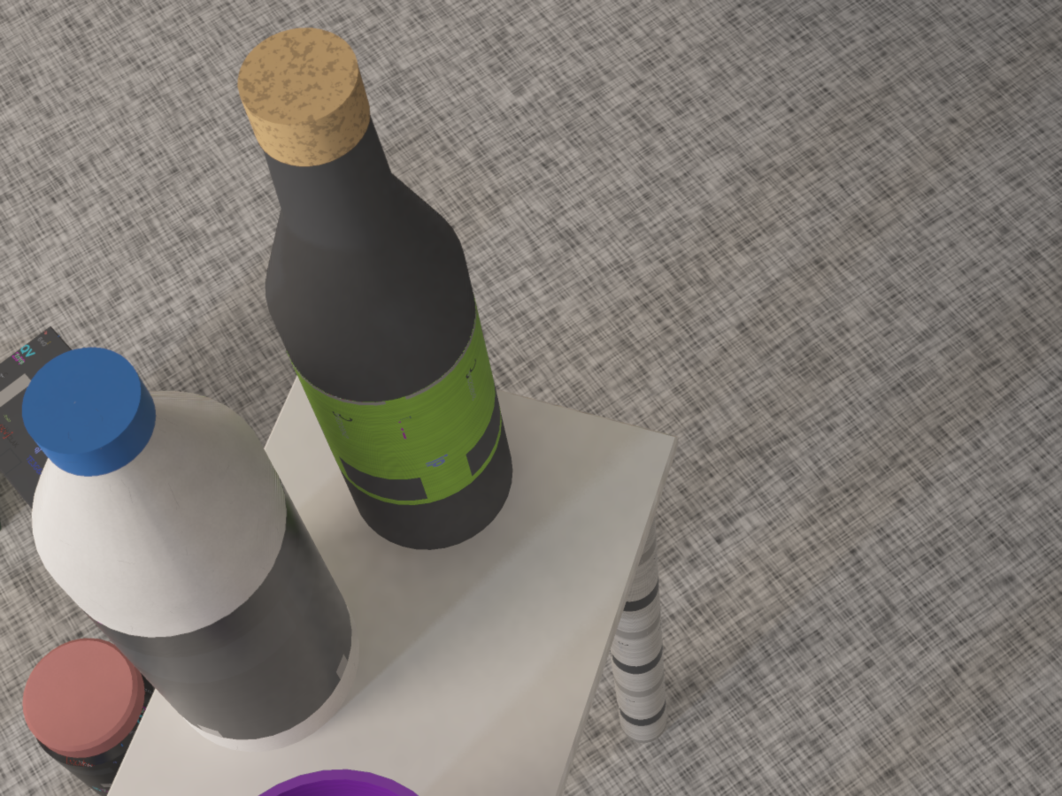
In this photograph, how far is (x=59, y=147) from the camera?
106.9 cm

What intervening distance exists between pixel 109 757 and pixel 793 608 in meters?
0.358

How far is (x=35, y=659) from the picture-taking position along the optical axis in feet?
2.966

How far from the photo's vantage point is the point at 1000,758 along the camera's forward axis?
83.2 centimetres

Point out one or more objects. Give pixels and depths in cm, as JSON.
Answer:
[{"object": "jar", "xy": [86, 707], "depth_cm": 78.7}]

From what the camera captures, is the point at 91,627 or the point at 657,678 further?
the point at 91,627

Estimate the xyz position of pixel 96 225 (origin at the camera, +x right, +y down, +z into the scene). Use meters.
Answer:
(-0.272, -0.108, 1.037)

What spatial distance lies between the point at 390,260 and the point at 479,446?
11.1 centimetres

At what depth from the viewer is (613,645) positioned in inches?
28.79

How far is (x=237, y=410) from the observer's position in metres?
0.965

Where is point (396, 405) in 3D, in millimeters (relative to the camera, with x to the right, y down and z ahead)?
(-41, 2, 496)

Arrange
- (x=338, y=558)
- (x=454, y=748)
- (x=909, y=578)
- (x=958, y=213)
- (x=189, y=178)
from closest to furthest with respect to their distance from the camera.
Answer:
(x=454, y=748) → (x=338, y=558) → (x=909, y=578) → (x=958, y=213) → (x=189, y=178)

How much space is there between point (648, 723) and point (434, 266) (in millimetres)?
417

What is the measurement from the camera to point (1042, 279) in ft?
3.143

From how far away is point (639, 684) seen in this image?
2.514 ft

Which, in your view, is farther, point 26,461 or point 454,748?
point 26,461

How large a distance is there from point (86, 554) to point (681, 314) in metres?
0.577

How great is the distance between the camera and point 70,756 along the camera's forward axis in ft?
2.590
